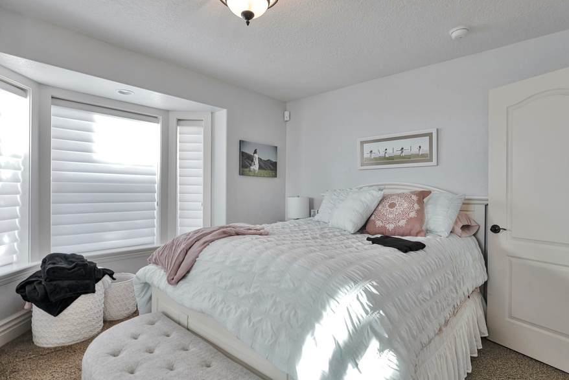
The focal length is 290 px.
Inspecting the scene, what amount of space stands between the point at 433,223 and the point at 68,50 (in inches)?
129

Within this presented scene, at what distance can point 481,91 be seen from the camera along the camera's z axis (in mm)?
2756

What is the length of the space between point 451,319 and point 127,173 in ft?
10.7

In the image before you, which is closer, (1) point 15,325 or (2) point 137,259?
(1) point 15,325

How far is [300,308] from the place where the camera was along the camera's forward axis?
48.7 inches

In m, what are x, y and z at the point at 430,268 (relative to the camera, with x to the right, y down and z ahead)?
(0.81, 0.44, 1.63)

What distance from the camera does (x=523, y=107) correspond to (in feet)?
7.30

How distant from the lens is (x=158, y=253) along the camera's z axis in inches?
84.9

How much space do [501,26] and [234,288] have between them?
278cm

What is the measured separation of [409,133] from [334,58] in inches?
44.1

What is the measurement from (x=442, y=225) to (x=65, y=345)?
3.08m

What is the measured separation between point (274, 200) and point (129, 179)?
1863mm

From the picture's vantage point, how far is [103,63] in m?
2.57

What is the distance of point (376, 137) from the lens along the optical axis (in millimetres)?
3430

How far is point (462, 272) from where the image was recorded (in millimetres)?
1991

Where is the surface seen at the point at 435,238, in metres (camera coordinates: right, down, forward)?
(1.09, 0.36, 2.13)

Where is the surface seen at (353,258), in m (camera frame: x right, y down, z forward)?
(0.34, 0.34, 1.46)

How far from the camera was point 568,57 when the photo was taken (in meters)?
2.38

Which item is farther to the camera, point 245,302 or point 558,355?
point 558,355

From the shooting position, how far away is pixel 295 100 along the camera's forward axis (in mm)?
4266

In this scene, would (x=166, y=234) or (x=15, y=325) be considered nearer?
(x=15, y=325)

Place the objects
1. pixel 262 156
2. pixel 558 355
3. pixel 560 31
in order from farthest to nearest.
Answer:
1. pixel 262 156
2. pixel 560 31
3. pixel 558 355

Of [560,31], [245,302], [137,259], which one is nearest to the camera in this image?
[245,302]
